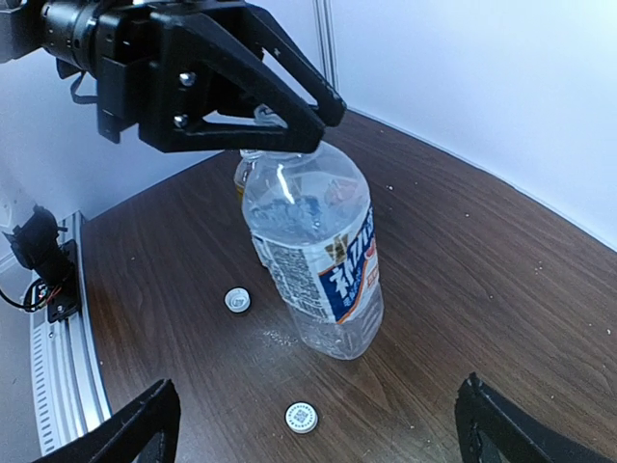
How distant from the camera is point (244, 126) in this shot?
13.8 centimetres

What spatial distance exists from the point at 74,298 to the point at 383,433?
481 millimetres

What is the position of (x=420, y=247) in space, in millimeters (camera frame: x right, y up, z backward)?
(150, -25, -439)

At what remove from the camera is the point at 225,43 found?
0.110 meters

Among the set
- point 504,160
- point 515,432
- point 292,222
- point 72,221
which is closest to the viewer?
point 515,432

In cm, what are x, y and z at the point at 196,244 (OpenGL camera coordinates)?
(-18.4, -2.4, -49.4)

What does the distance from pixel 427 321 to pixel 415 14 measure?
0.557 meters

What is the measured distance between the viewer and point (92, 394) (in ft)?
1.022

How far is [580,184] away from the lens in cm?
41.2

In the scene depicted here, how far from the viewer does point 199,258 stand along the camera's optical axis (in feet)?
1.548

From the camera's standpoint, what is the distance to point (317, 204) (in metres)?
0.161

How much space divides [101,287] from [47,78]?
1.391 ft

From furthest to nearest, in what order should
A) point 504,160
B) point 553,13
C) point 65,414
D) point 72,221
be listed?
point 72,221
point 504,160
point 553,13
point 65,414

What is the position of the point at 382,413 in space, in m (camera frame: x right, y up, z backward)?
(0.068, -0.182, -0.284)

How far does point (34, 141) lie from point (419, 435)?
2.630 ft

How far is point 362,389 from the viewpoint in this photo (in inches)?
12.07

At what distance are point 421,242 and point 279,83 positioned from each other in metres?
0.372

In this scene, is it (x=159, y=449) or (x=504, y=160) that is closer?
(x=159, y=449)

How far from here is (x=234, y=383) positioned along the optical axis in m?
0.324

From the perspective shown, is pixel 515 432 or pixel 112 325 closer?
pixel 515 432

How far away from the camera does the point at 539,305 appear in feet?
1.116

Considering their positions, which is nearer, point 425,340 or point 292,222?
point 292,222

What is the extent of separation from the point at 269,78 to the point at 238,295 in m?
0.331
